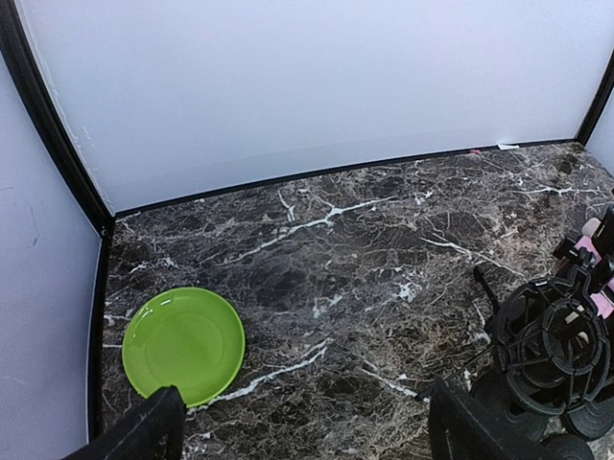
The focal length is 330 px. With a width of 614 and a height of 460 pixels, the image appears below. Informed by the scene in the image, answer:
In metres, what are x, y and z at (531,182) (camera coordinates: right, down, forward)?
(0.459, -0.096, 0.533)

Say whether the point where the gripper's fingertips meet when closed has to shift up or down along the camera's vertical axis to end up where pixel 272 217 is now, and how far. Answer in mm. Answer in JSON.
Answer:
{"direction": "up", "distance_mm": 75}

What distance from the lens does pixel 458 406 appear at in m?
0.07

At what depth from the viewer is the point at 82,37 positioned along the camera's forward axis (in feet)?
1.01

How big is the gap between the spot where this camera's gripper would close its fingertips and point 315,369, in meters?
0.27

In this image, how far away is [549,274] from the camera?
399mm

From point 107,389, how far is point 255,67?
0.46 m

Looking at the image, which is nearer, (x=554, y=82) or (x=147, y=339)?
(x=147, y=339)

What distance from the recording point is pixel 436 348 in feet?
1.14

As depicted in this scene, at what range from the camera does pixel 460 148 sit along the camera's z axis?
24.20 inches

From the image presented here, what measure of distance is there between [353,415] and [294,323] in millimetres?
128

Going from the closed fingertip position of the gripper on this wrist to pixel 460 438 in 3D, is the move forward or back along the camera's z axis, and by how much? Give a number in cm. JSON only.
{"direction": "back", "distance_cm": 2.4}

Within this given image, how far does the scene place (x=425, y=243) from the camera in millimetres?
446

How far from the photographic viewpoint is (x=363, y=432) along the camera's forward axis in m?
0.29

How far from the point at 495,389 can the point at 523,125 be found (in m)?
0.60

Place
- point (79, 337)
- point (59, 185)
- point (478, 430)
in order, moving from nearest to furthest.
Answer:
point (478, 430) → point (79, 337) → point (59, 185)

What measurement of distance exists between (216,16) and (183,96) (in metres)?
0.12

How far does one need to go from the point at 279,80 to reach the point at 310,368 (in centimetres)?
37.9

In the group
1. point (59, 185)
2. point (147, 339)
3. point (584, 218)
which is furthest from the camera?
point (584, 218)

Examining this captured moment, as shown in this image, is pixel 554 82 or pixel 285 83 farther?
pixel 554 82

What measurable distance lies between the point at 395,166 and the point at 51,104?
1.853 ft

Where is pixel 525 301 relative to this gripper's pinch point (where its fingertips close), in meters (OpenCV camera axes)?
(0.150, -0.007, 0.090)

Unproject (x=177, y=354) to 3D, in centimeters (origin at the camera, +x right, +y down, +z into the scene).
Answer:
(-14.0, 14.1, 34.2)

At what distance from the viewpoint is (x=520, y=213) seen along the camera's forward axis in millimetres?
481

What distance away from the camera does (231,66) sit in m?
0.40

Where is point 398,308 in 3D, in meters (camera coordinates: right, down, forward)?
(0.122, 0.094, 0.384)
